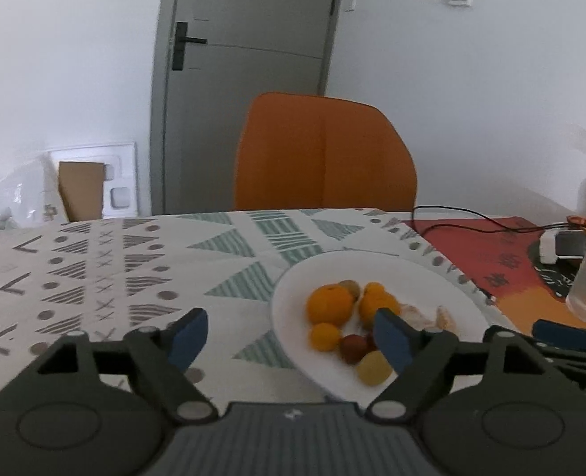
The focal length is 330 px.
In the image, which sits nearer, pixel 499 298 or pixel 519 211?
pixel 499 298

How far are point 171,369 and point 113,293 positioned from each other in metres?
0.254

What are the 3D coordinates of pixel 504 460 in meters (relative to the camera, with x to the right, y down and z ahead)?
(0.037, 0.039, 0.039)

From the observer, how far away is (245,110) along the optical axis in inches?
60.35

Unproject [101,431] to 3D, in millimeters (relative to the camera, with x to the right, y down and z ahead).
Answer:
(-36, 37, 47)

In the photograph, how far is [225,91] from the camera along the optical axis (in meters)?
1.447

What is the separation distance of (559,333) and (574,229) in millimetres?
519

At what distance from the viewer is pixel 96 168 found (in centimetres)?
133.1

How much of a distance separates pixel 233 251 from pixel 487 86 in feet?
2.928

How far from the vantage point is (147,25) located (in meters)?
1.152

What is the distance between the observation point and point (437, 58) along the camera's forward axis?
0.939m

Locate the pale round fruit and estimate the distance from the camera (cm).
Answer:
(372,367), 23.7 cm

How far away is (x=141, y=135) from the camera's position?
4.608ft

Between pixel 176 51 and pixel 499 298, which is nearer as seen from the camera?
pixel 499 298

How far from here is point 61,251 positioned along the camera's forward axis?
0.322m

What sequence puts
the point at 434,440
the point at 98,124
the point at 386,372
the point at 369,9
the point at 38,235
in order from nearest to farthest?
1. the point at 434,440
2. the point at 386,372
3. the point at 38,235
4. the point at 369,9
5. the point at 98,124

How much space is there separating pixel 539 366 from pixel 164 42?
160.2 centimetres

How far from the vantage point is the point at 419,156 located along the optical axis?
1102 millimetres
